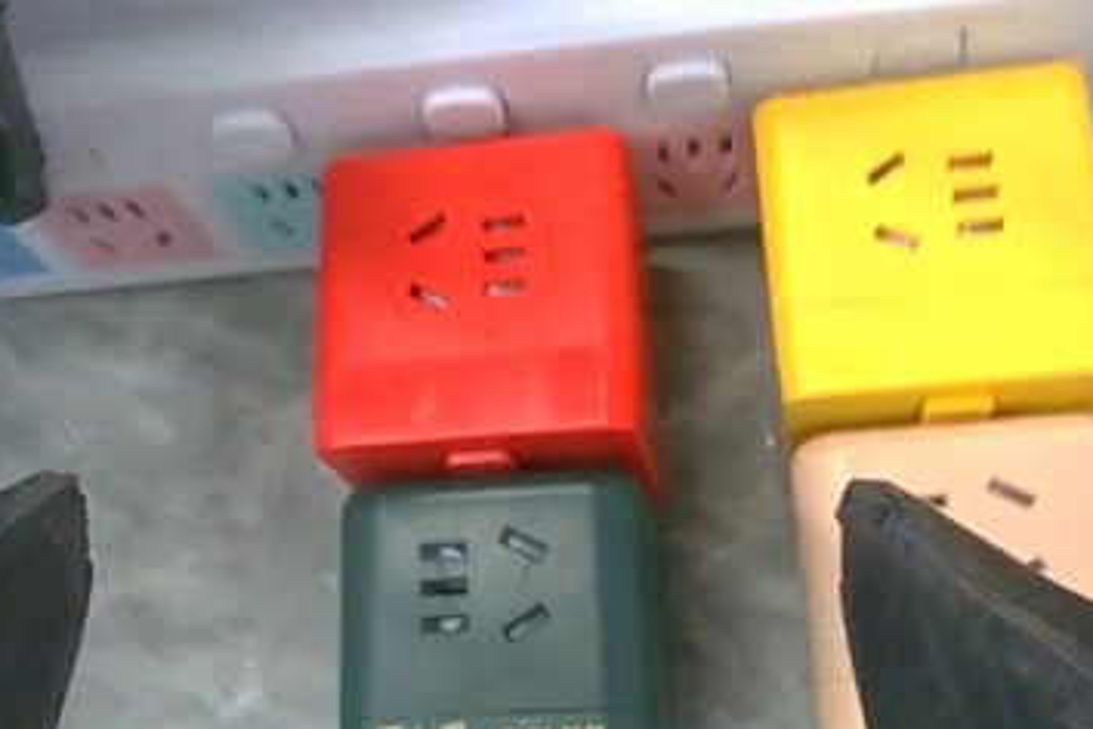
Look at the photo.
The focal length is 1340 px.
### To decrease the gap between the yellow cube at (933, 189) and the red cube adapter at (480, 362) by moving only the yellow cube at (933, 189), do I sweep it right or left in the image?
left

### If the photo were flipped upside down, which of the yellow cube at (933, 189) or the red cube adapter would end up nearer the top edge?
the red cube adapter

### Scanning the photo from top to bottom, do you reach the yellow cube at (933, 189) after the red cube adapter?
no

### If a robot that mixes up left and right were told to grab the one on the right in this view, which of the long white power strip or the red cube adapter would it grab?
the long white power strip

